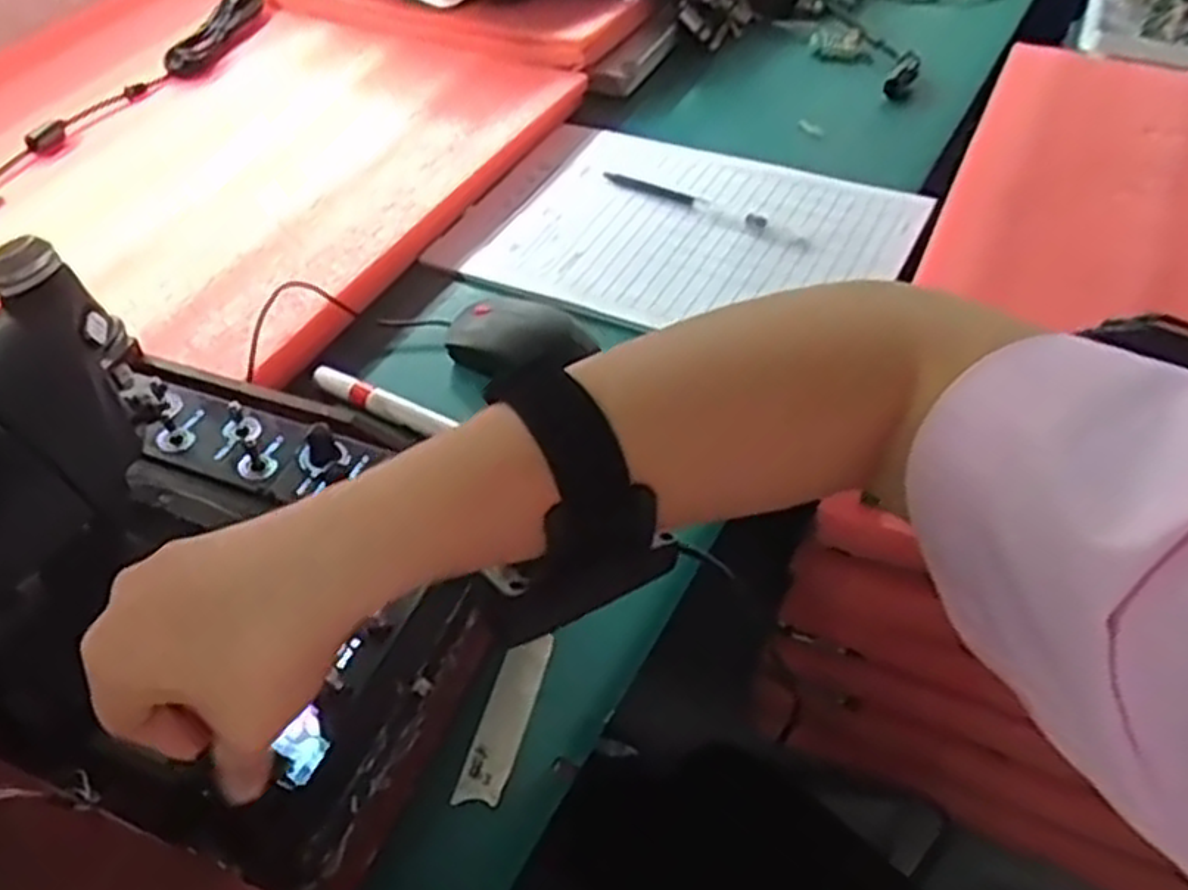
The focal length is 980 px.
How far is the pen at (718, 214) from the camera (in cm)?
69.6
